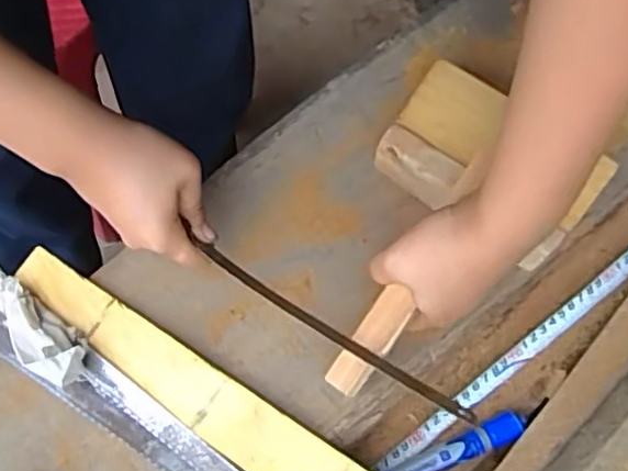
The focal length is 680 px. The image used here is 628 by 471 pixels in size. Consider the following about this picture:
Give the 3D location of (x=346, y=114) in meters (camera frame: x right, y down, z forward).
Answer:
(0.022, -0.095, 0.567)

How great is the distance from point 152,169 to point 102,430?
7.39 inches

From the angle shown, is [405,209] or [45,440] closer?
[45,440]

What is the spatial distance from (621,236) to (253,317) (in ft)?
0.994

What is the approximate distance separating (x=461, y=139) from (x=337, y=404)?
0.206m

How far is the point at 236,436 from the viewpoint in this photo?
453mm

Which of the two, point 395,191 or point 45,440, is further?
point 395,191

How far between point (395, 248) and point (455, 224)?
0.129 ft

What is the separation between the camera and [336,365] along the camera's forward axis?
17.63 inches

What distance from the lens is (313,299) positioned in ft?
1.687

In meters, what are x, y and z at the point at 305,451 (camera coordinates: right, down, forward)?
(-0.007, 0.146, 0.452)

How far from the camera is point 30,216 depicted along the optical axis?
67.0 centimetres

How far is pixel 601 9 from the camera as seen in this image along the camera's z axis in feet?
0.986

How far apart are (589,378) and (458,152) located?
0.192 meters

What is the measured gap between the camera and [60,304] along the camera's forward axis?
475 mm

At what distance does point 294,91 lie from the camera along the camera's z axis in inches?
58.23

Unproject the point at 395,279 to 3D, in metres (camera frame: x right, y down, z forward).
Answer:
(0.048, 0.028, 0.431)

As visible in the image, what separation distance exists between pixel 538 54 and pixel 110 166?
9.87 inches

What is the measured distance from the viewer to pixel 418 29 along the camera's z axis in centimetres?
60.5

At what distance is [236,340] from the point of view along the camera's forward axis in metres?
0.494
